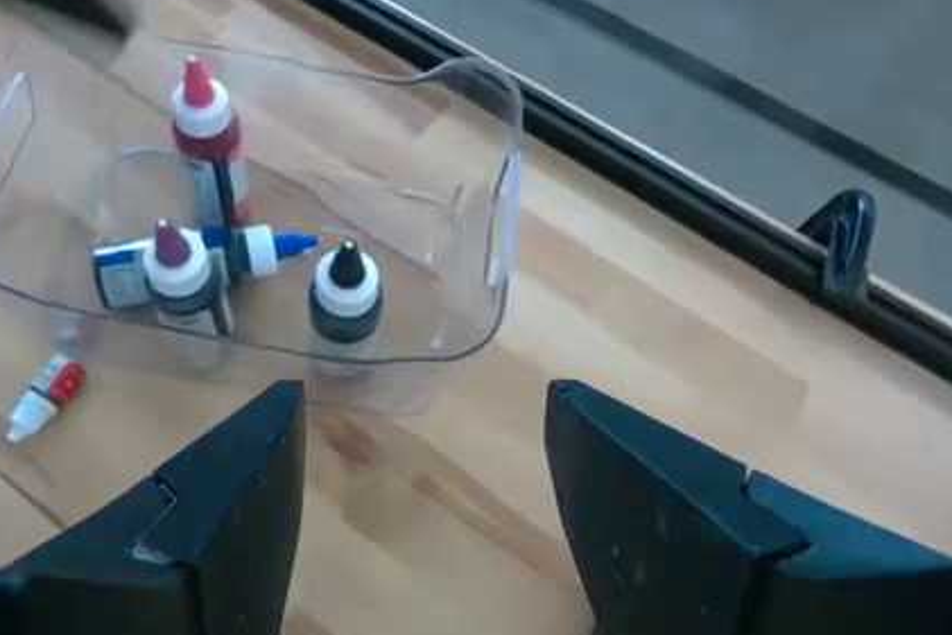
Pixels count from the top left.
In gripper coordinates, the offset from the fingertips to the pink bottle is 0.082 metres to the left, 0.015 metres up and 0.221 metres forward.
